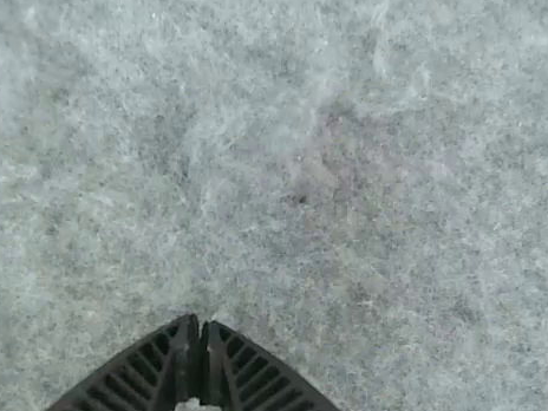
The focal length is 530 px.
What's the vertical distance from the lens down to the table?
0.14 meters
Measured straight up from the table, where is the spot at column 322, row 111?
0.00 meters
